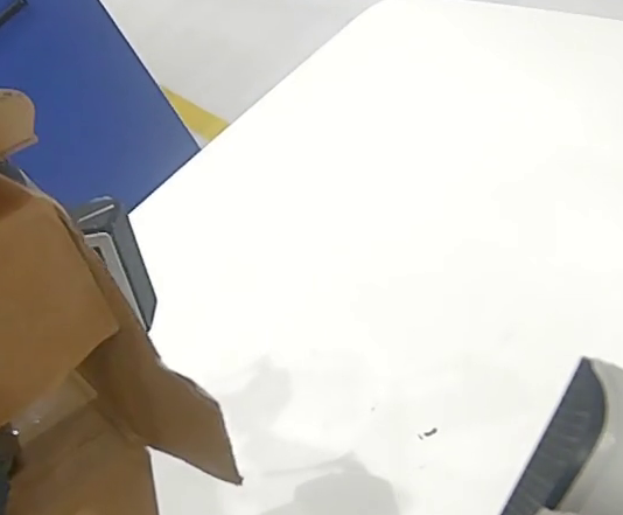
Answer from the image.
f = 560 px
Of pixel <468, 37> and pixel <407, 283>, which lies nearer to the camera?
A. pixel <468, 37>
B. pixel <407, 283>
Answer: B. pixel <407, 283>
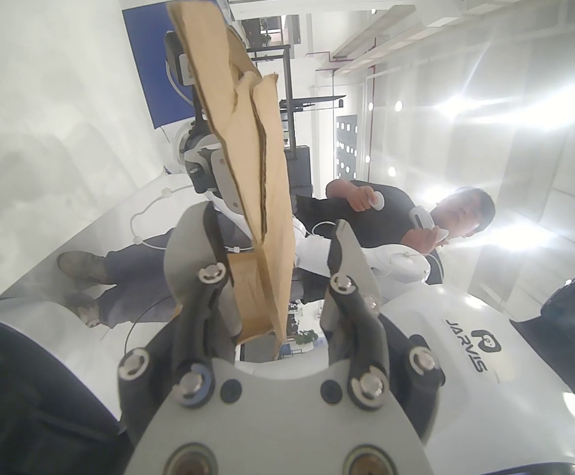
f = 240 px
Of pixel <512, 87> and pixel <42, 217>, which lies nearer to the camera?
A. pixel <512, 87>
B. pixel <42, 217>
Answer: B. pixel <42, 217>
